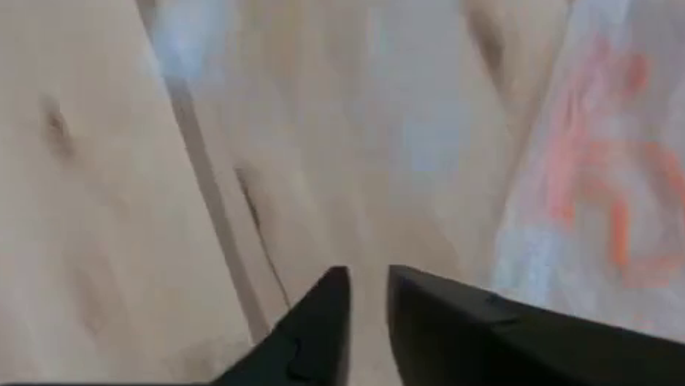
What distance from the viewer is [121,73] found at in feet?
0.68

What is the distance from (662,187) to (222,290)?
0.598 feet

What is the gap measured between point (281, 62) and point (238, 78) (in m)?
0.02

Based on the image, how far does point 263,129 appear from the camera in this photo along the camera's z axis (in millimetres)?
202

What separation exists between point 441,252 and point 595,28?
11.9 cm

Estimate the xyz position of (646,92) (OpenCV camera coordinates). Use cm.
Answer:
(12.7, -4.2, 20.3)

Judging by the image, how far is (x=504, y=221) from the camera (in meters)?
0.19

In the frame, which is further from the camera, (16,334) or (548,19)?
(548,19)

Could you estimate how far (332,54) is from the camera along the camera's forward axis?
0.21 m

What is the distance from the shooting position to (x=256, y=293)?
0.618 feet

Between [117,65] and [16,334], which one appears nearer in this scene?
[16,334]

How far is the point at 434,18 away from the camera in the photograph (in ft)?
0.69

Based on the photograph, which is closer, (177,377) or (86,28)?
(177,377)

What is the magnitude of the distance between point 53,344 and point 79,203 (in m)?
0.06

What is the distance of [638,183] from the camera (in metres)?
0.20

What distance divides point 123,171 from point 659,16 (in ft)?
0.79

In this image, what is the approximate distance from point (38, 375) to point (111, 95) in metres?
0.12

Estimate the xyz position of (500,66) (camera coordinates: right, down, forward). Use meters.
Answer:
(0.068, -0.054, 0.208)

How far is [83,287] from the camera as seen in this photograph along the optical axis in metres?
0.19

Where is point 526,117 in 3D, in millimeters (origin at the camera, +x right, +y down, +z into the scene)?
(77, -32, 203)

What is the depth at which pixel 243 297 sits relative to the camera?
0.19 metres
